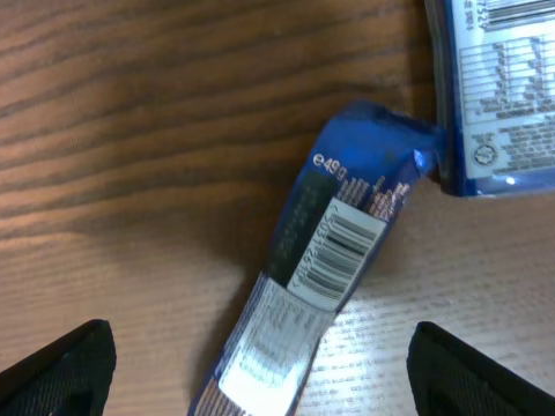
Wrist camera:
Prompt: In the wrist camera image, what side-to-side and up-down translation aligns the tool tip with the small blue-grey packet at (375, 150)? No need to be exact. Reply in plain English.
Response: Aiming the tool tip at the small blue-grey packet at (375, 150) without moving forward requires 0.03 m right and 0.04 m up.

Prompt: Give the along-axis distance from the fingertip plane to the small blue-grey packet at (375, 150). No need to be exact. Reply in plain English.
Response: The approach depth from the fingertips to the small blue-grey packet at (375, 150) is about 0.03 m.

